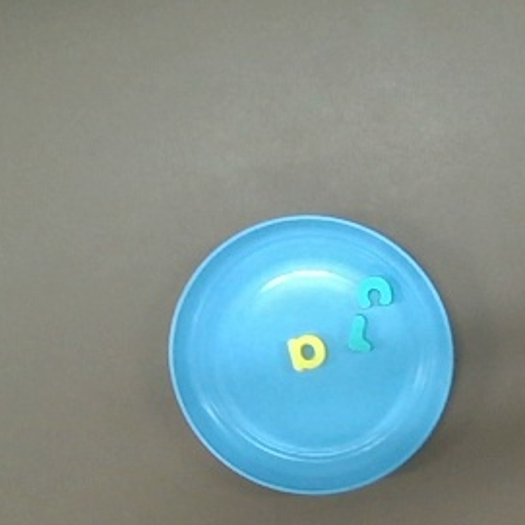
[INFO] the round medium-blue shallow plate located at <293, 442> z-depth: 21.7 in
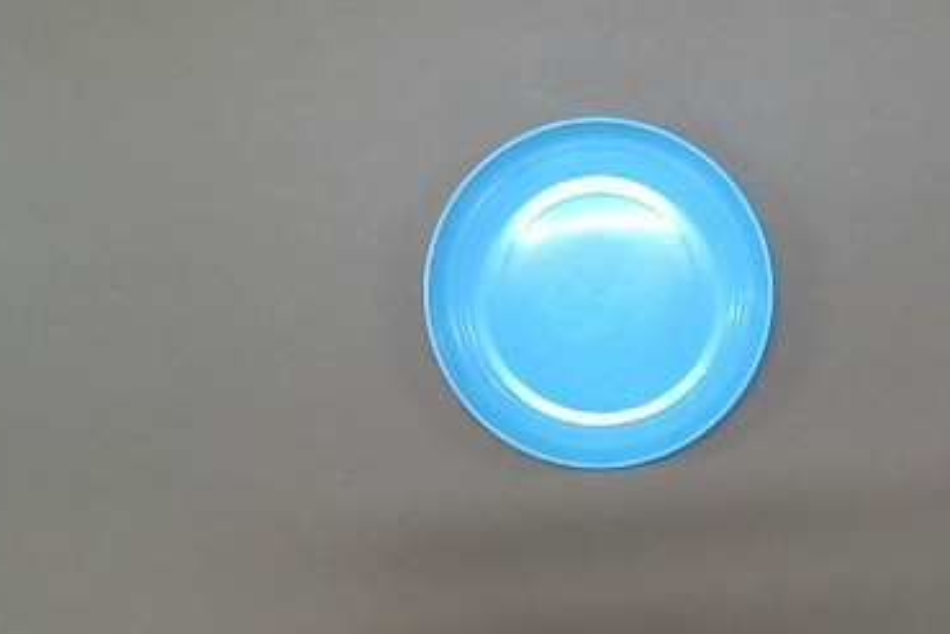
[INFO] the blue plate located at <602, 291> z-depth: 22.9 in
